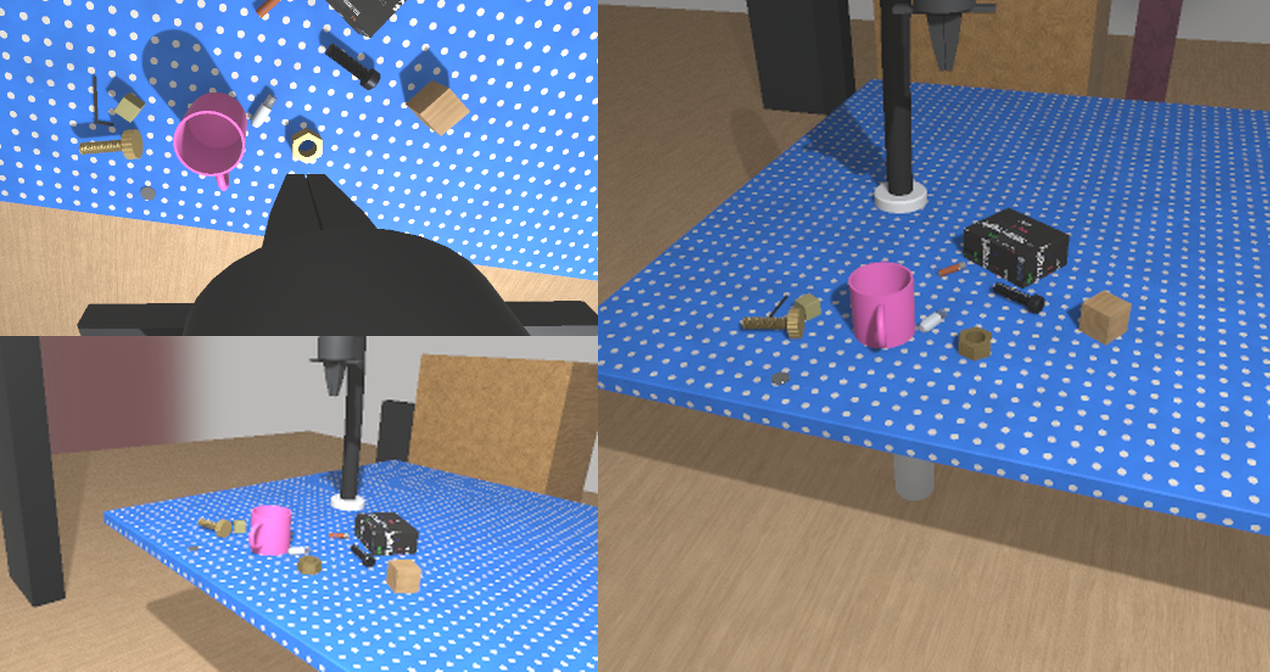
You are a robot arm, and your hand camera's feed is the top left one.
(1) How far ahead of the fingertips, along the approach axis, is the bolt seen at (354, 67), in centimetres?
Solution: 28.7 centimetres forward.
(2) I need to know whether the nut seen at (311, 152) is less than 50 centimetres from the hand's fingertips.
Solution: Yes.
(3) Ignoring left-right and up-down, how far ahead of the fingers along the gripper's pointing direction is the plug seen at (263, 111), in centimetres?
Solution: Around 28.8 centimetres to go.
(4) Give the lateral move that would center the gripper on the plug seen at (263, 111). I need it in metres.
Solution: About 0.017 metres left, I think.
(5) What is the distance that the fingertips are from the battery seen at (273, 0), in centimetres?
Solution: It measures 30.1 centimetres.
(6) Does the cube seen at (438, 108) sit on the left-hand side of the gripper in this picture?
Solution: No.
